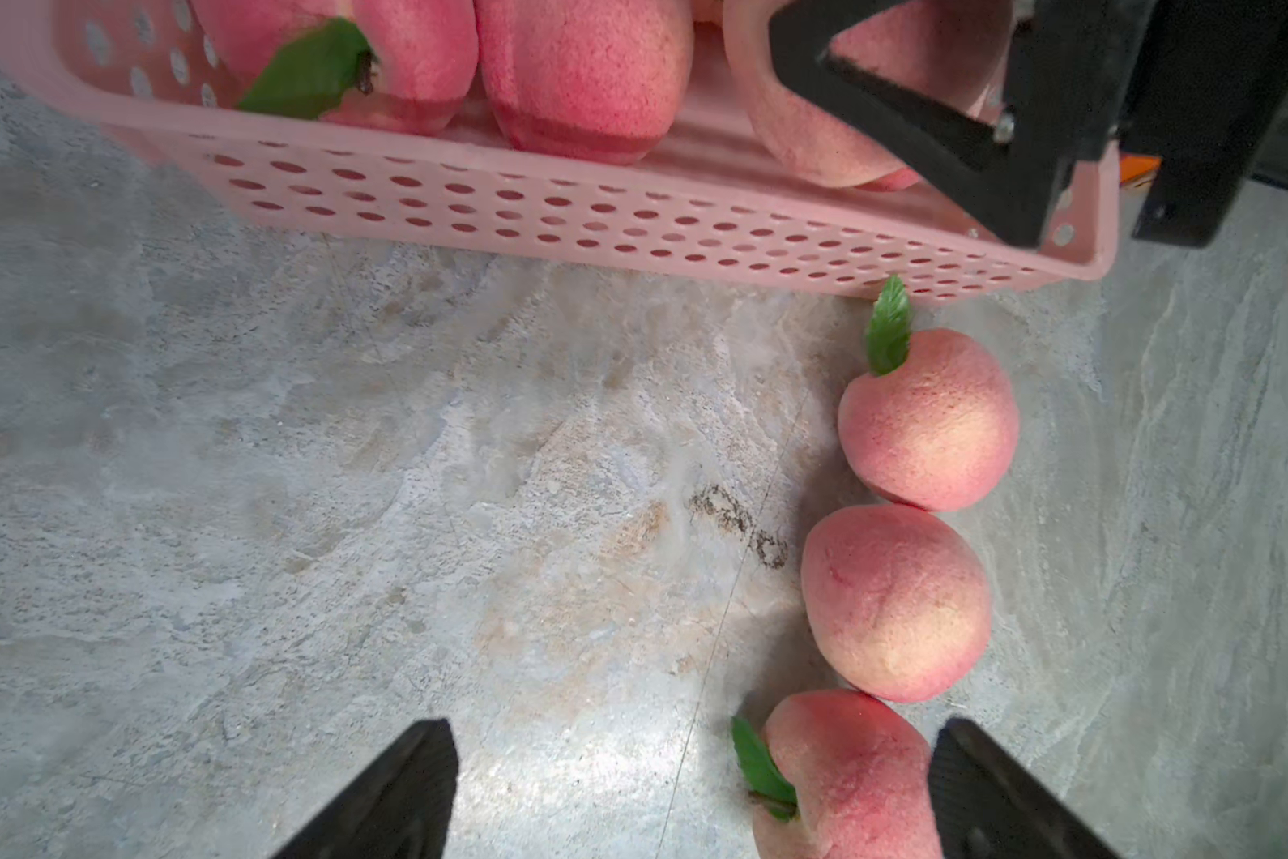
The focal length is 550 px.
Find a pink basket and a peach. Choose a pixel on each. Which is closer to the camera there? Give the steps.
Pink basket: pixel (95, 36), depth ≈ 12.5 cm
Peach: pixel (581, 6), depth ≈ 16.6 cm
Comparison: 12.5 < 16.6
Closer to the camera: pink basket
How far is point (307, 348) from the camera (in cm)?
19.7
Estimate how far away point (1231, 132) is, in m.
0.104
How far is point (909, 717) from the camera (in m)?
0.282
